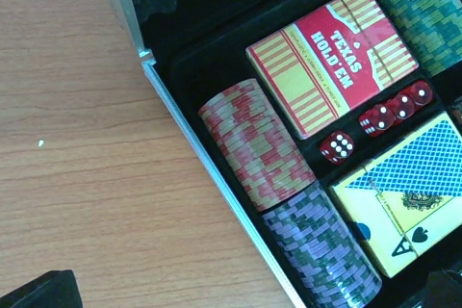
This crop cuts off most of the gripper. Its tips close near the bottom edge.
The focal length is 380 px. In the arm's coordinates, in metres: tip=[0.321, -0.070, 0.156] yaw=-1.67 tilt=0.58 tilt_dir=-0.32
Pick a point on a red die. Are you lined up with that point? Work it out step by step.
Red die: at (336, 147)
Where the gripper would land: (219, 243)
Gap right in the picture ≈ 0.070 m
Gap up in the picture ≈ 0.058 m
Picture right, in the arm's axes = (cos(yaw), sin(yaw)) = (cos(-1.67), sin(-1.67)) = (-0.099, -0.995)
Picture up, in the arm's axes = (-sin(yaw), cos(yaw)) = (0.995, -0.099)
Move = gap right × picture right + gap up × picture up = 0.070 × (-0.099, -0.995) + 0.058 × (0.995, -0.099) = (0.051, -0.075) m
New position = tip + move = (0.321, -0.070) + (0.051, -0.075) = (0.372, -0.145) m
Distance to move = √(0.051² + (-0.075)²) = 0.091 m
Lined up (within 0.02 m)? 0.091 ≥ 0.02, so no
